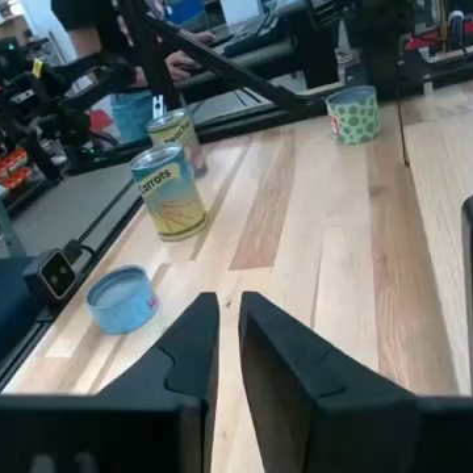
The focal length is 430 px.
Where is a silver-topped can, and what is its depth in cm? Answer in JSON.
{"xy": [162, 171], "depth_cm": 48.0}
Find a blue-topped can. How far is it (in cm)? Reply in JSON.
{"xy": [121, 294], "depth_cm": 41.7}
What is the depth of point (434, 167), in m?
0.364
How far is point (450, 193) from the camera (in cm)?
32.6
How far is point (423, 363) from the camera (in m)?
0.268
